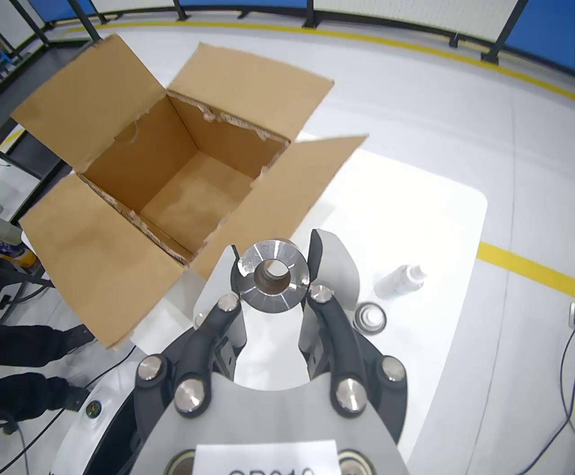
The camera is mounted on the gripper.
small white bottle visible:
yes
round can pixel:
(370, 316)
